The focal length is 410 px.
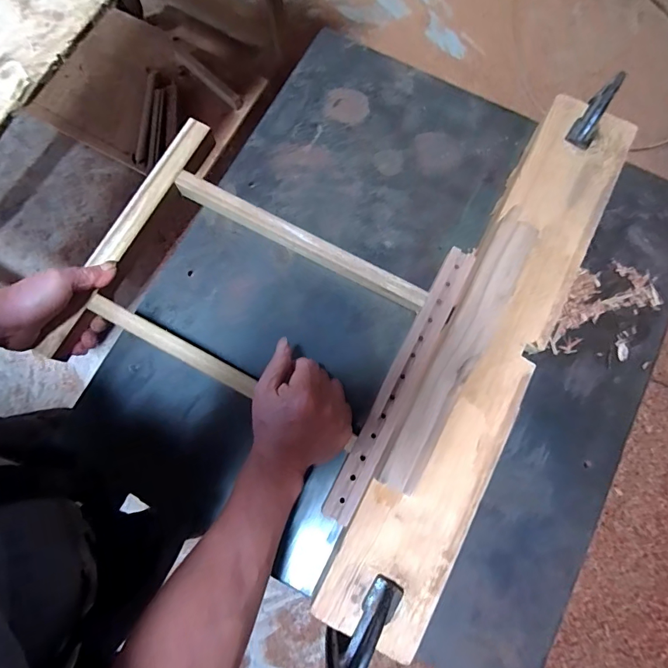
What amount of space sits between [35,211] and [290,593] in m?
1.466

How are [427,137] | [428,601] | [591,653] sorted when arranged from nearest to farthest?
[428,601] → [427,137] → [591,653]

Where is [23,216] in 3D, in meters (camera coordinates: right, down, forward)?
(-1.055, -0.397, 1.384)

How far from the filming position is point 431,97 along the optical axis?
1.808 feet

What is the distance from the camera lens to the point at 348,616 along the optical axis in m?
0.379

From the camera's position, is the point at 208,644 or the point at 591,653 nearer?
the point at 208,644

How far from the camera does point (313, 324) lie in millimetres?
490

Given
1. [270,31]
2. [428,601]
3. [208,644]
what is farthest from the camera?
[270,31]

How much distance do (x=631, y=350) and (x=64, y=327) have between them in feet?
2.127

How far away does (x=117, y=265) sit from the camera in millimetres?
455

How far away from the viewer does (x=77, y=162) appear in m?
1.403

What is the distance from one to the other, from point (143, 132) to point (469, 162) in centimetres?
109.5

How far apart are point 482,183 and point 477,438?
1.071 feet

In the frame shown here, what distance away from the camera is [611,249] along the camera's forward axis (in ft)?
1.678

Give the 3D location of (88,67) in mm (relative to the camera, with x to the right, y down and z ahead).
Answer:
(-739, -802, 1228)

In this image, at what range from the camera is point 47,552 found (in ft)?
1.194

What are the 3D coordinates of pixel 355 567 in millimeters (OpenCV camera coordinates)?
(20, 222, 388)

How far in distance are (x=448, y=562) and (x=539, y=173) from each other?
0.439m

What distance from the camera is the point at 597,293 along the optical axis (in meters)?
0.497

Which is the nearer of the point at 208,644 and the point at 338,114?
the point at 208,644

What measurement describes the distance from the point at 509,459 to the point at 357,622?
229mm

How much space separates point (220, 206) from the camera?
1.624 feet

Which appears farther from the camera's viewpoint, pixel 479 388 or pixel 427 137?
pixel 427 137
